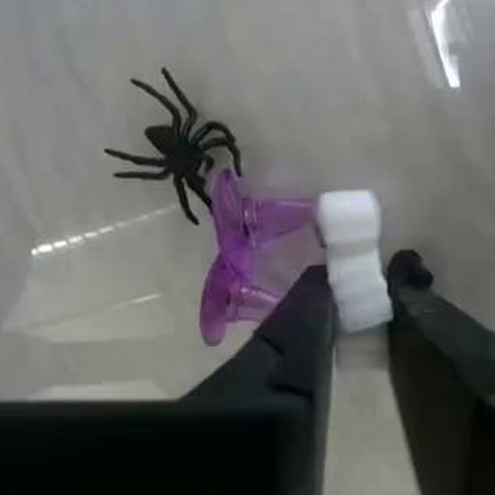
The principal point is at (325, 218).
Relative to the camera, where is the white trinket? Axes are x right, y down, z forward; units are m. (0.006, 0.007, 0.090)
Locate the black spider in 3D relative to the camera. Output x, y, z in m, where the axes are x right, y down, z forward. (-0.026, -0.012, 0.091)
